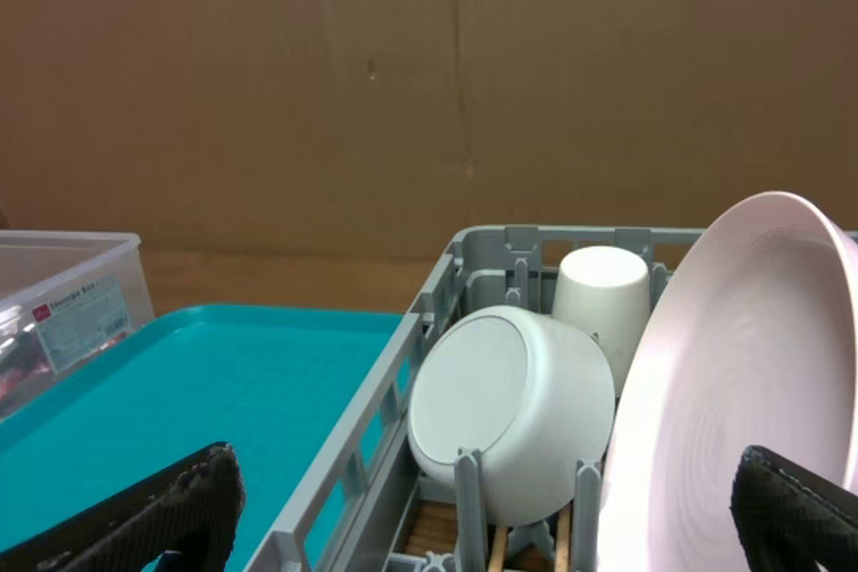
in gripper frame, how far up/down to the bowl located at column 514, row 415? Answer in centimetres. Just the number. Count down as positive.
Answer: +8.1
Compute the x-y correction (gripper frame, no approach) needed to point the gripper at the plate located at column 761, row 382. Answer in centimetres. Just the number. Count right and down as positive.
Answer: +11.5, +5.5
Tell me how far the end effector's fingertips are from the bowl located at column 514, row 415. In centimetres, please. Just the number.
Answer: 14.4
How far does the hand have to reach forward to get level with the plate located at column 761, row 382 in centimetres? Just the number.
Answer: 10.6
